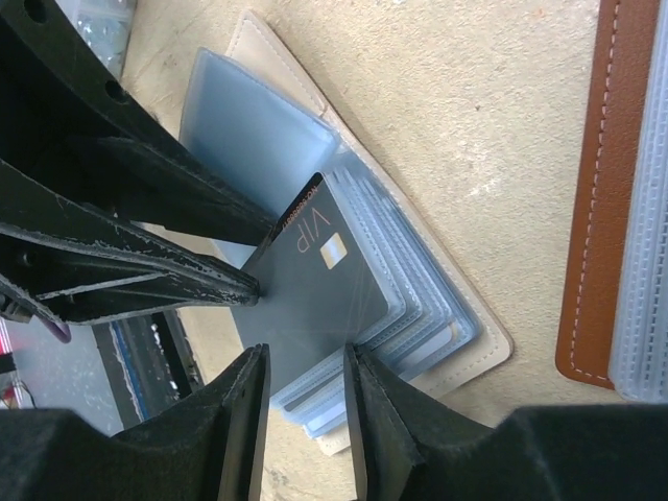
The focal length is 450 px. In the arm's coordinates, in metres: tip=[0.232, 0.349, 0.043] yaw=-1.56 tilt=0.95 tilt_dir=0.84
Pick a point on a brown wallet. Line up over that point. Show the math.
Brown wallet: at (596, 198)
Going straight down, the gripper lands at: (333, 356)
Offset right in the picture ≈ 0.073 m
Offset up in the picture ≈ 0.055 m
Picture right, in the arm's axes = (cos(yaw), sin(yaw)) = (cos(-1.56), sin(-1.56)) = (0.011, -1.000)
Picture up, in the arm's axes = (-sin(yaw), cos(yaw)) = (1.000, 0.011)
Move = offset right × picture right + offset up × picture up = 0.073 × (0.011, -1.000) + 0.055 × (1.000, 0.011) = (0.056, -0.072) m
New position = tip + move = (0.232, 0.349) + (0.056, -0.072) = (0.288, 0.277) m
Length of the move = √(0.056² + (-0.072)²) = 0.091 m
Lined up before moving (within 0.02 m)? 0.091 ≥ 0.02, so no
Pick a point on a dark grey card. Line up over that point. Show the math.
Dark grey card: at (323, 303)
Going straight down, the gripper lands at: (333, 356)
Offset right in the picture ≈ -0.006 m
Offset up in the picture ≈ 0.018 m
Picture right, in the arm's axes = (cos(yaw), sin(yaw)) = (cos(-1.56), sin(-1.56)) = (0.011, -1.000)
Picture up, in the arm's axes = (-sin(yaw), cos(yaw)) = (1.000, 0.011)
Move = offset right × picture right + offset up × picture up = -0.006 × (0.011, -1.000) + 0.018 × (1.000, 0.011) = (0.018, 0.006) m
New position = tip + move = (0.232, 0.349) + (0.018, 0.006) = (0.250, 0.355) m
Length of the move = √(0.018² + 0.006²) = 0.019 m
Lined up before moving (within 0.02 m)? 0.019 < 0.02, so yes
